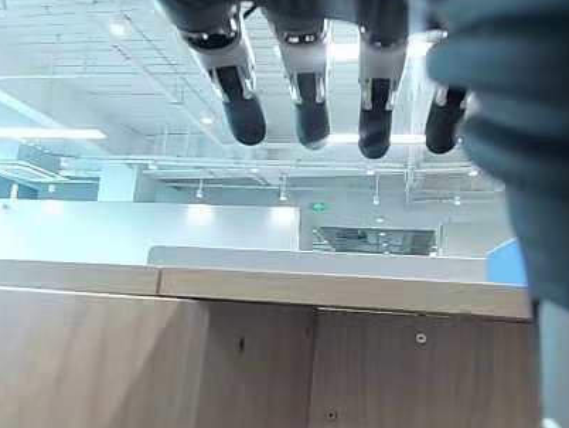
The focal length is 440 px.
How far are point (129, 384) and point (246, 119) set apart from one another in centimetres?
13.0

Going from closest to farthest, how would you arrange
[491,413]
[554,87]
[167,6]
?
[554,87] → [167,6] → [491,413]

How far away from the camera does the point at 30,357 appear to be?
21.3cm

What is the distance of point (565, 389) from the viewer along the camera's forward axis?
6.6 cm

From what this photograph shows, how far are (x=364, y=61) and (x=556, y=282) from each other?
0.360ft

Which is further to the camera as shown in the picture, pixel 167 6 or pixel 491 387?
pixel 491 387

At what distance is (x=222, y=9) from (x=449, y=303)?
0.182 metres

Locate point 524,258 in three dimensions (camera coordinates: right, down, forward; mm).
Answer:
(36, 7, 64)

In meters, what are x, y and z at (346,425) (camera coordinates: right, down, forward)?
(0.065, 0.225, 0.452)

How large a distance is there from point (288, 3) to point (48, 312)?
188 millimetres

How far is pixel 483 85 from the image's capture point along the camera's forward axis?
0.057 meters

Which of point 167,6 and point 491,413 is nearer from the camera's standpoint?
point 167,6

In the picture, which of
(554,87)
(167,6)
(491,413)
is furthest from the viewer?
(491,413)

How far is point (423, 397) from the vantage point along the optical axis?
1.456 ft

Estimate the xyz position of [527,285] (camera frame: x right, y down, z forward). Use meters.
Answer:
(0.039, 0.011, 0.067)

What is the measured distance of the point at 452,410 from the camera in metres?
0.434

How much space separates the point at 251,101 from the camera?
156 millimetres

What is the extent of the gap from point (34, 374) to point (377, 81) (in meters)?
0.198

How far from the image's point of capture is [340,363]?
472mm

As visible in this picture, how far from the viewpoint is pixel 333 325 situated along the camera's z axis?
0.488 metres

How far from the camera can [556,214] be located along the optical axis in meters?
0.056

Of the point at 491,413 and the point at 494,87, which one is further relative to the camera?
the point at 491,413

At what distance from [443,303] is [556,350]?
16.6cm
